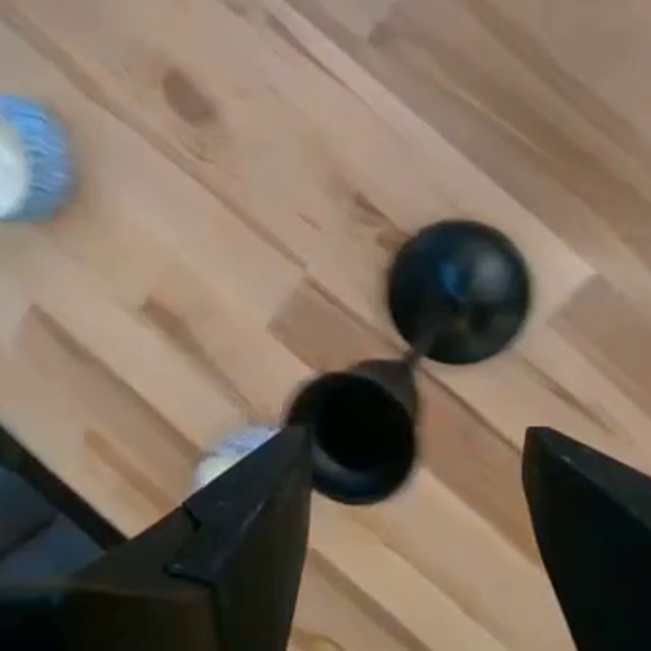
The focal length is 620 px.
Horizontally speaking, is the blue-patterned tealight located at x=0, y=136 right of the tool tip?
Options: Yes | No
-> No
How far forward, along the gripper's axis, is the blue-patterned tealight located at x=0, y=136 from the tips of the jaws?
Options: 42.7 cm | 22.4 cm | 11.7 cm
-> 22.4 cm
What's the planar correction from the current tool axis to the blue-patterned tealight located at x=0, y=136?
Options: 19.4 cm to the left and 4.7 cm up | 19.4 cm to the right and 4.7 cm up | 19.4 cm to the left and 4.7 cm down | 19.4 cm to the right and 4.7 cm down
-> 19.4 cm to the left and 4.7 cm up
